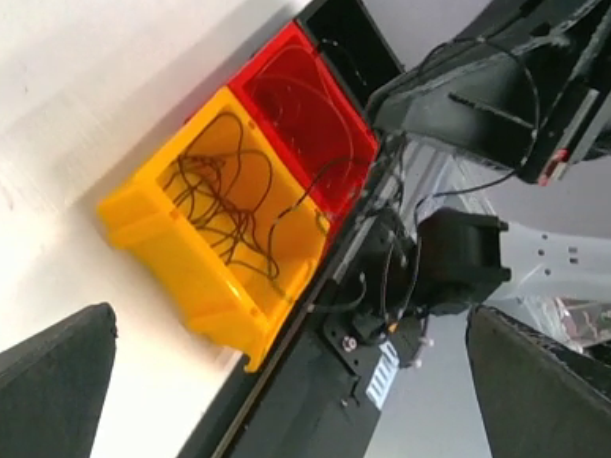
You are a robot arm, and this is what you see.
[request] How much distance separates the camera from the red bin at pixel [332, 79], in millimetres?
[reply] I'd say 562 millimetres.
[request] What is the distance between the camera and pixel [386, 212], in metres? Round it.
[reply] Its depth is about 0.69 metres.
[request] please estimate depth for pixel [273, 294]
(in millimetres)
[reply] It's 509 millimetres away.
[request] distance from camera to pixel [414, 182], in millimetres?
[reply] About 780 millimetres.
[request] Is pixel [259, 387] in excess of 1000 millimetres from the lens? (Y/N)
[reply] N.
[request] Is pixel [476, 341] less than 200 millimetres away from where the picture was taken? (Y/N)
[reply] Y.
